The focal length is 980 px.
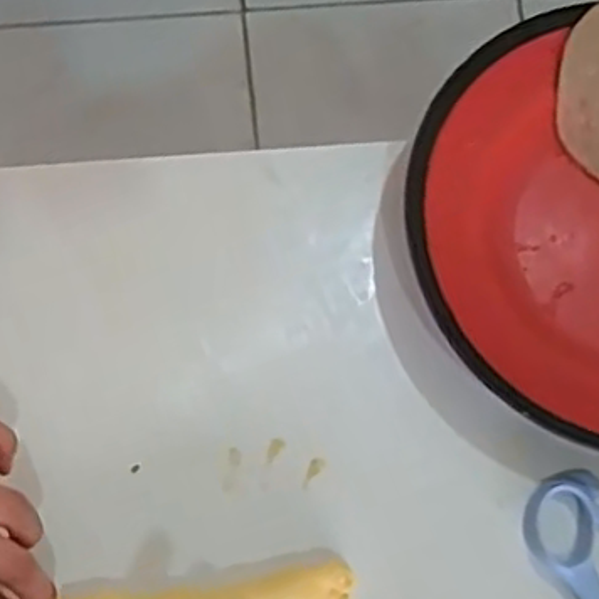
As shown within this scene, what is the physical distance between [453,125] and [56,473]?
9.61 inches

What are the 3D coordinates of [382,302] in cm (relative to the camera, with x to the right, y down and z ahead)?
(3.8, 0.2, 46.6)

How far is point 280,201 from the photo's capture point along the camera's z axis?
0.476 meters

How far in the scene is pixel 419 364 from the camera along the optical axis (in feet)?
1.504

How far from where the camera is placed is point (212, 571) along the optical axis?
1.369 feet

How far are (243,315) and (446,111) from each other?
0.435 ft

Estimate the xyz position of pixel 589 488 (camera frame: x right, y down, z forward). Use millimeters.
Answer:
(127, 85, 445)

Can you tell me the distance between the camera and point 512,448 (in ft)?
1.485

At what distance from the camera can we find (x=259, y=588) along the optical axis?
0.404 m

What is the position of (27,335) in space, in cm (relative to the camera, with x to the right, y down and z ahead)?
(-12.7, 1.7, 44.4)

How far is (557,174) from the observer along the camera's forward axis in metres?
0.495

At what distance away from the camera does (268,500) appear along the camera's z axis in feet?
1.415

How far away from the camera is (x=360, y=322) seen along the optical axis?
46.2 cm

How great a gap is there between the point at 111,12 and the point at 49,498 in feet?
3.873

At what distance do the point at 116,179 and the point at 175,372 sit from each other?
0.099m

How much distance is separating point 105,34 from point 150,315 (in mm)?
1105

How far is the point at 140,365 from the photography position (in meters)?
0.451

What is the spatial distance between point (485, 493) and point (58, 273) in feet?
0.725
